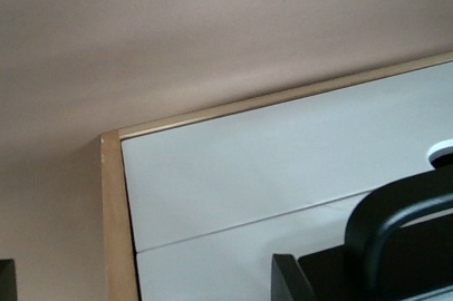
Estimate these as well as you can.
Q1. I'm trying to aim at the handle at <436, 210> — tell me the sideways and up/down shift. Answer in centimetres. Leave out the unit. Use signs: + is right and down.
A1. (9.7, -2.8)

Q2. The handle at <436, 210> — depth? Answer in centimetres. Leave out the unit.
A2. 14.1

